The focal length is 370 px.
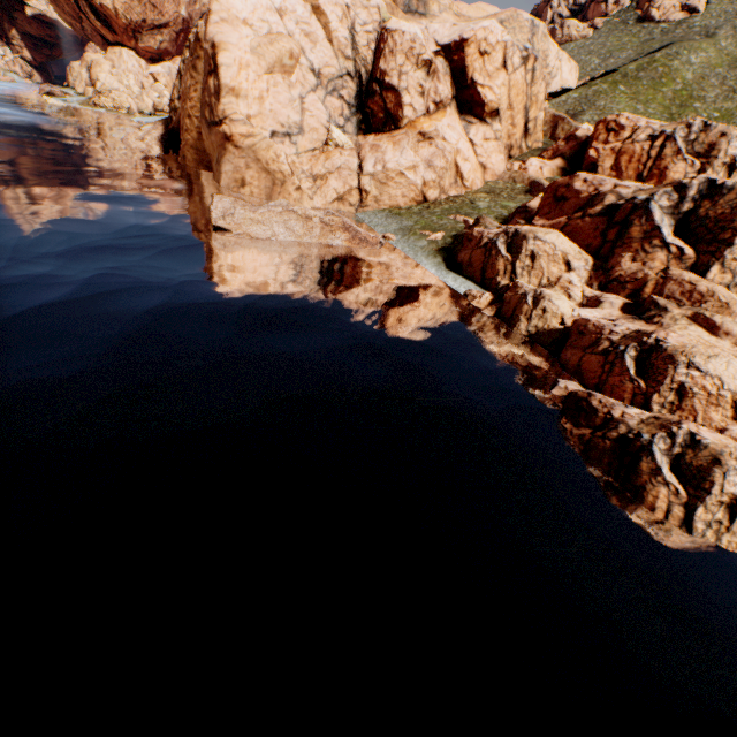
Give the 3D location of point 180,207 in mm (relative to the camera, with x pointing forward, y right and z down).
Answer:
(28094, -14354, -12247)

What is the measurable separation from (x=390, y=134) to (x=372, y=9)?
1411cm

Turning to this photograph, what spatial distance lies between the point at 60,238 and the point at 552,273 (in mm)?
27747

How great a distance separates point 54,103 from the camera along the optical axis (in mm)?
66312

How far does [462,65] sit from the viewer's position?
42406 mm

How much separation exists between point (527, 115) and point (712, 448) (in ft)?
177

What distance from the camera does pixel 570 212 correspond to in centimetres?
2586

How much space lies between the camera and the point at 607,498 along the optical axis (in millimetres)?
11398

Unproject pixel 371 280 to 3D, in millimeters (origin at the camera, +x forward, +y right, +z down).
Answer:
(23281, 182, -5566)

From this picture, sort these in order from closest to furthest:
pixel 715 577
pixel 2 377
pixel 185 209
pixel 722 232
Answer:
pixel 715 577
pixel 2 377
pixel 722 232
pixel 185 209

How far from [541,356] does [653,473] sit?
27.6 feet

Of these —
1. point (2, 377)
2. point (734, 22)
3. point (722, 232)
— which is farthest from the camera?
point (734, 22)

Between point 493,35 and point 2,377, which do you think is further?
point 493,35

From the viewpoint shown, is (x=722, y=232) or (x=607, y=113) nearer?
(x=722, y=232)

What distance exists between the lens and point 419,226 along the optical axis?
112ft

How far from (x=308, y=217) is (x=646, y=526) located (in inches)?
1023

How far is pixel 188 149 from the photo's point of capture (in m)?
41.6

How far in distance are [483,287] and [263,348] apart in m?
16.6

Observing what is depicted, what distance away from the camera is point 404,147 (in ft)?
130

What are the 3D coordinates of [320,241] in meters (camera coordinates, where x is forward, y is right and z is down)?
(27.64, -3.58, -9.54)

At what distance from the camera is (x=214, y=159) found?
40.1m

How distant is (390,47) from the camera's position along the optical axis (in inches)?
1633

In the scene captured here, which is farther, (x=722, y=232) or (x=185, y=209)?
(x=185, y=209)
